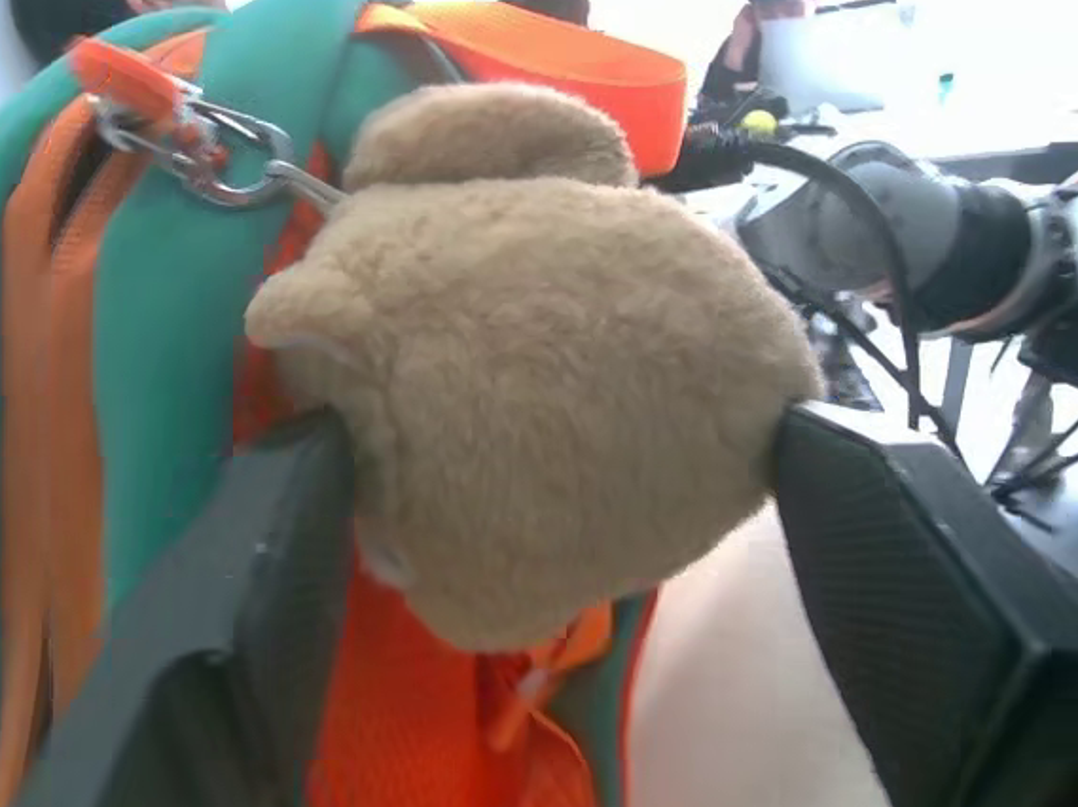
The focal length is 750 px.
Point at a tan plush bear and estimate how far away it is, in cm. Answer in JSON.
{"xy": [561, 370], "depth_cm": 8.8}
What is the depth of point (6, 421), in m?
0.108
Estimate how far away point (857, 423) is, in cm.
8.3
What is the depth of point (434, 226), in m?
0.094
